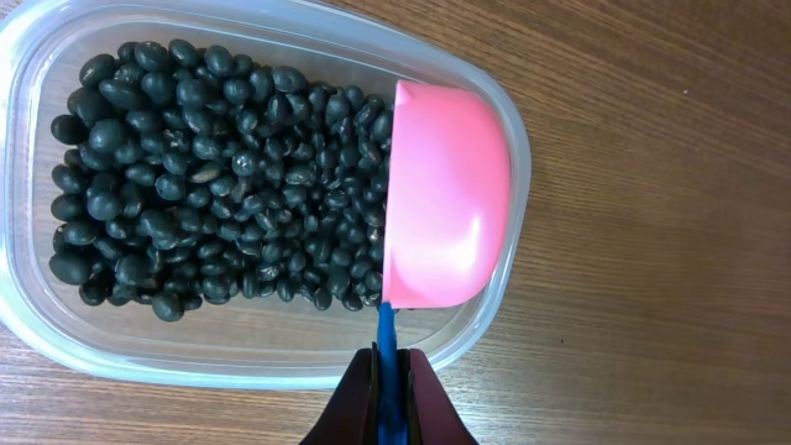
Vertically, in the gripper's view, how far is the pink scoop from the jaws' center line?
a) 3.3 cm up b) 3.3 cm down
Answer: a)
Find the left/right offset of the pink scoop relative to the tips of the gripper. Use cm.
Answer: 1.6 cm right
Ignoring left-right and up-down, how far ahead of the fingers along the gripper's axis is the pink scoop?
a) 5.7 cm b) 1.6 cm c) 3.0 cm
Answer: c)
